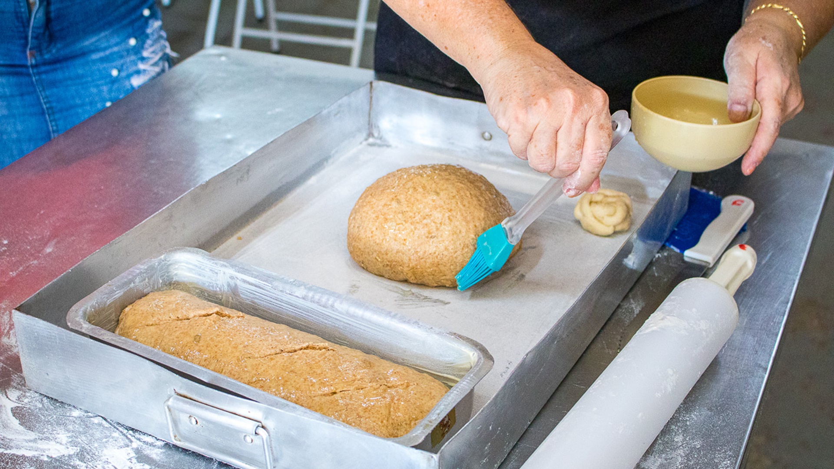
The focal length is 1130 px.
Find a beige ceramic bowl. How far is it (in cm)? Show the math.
Location: (690, 123)
Opposite edges: (631, 103), (750, 143)
Size in the image = sqrt((750 - 631)**2 + (143 - 103)**2) = 126 px
True size ~ 10.4 cm
Distance = focal length * true size / size in the image = 1130 * 10.4 / 126 = 93.3 cm
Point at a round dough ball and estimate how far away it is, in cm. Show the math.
Location: (423, 223)
Opposite edges: (348, 248), (503, 194)
Size in the image = sqrt((503 - 348)**2 + (248 - 194)**2) = 164 px
True size ~ 14.6 cm
Distance = focal length * true size / size in the image = 1130 * 14.6 / 164 = 100.6 cm
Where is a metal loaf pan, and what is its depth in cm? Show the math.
Location: (293, 315)
Opposite edges: (100, 288), (487, 371)
Size in the image = sqrt((487 - 100)**2 + (371 - 288)**2) = 396 px
True size ~ 30.6 cm
Distance = focal length * true size / size in the image = 1130 * 30.6 / 396 = 87.3 cm
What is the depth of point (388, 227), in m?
0.999
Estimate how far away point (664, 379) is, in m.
0.816
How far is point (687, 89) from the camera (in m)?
0.988
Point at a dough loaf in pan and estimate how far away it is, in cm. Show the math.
Location: (283, 362)
Opposite edges: (124, 309), (428, 410)
Size in the image = sqrt((428 - 124)**2 + (410 - 309)**2) = 320 px
True size ~ 23.8 cm
Distance = focal length * true size / size in the image = 1130 * 23.8 / 320 = 84.0 cm
